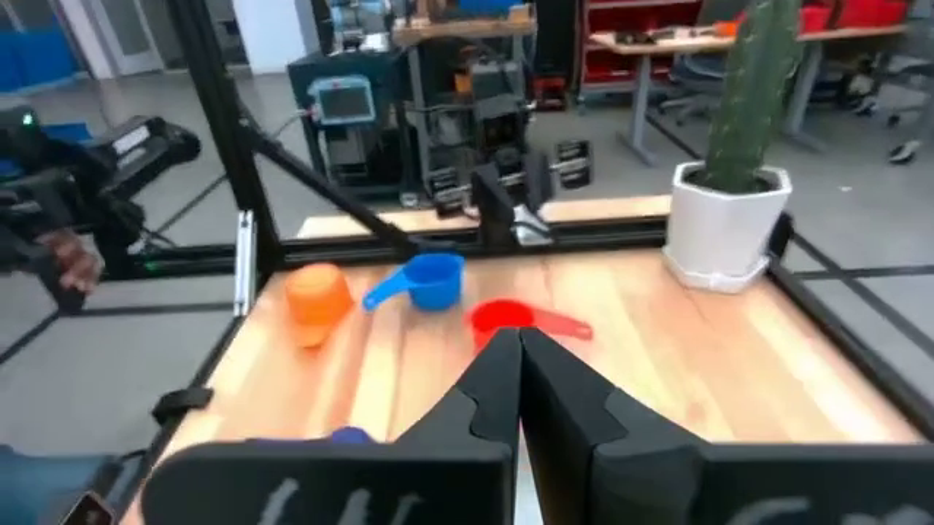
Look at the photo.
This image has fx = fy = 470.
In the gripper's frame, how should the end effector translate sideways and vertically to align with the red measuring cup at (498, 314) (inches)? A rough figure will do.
The alignment correction needed for the red measuring cup at (498, 314) in the tool frame is 1 inch to the right and 7 inches down.
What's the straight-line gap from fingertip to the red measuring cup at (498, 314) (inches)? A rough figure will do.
The red measuring cup at (498, 314) is 17 inches away.
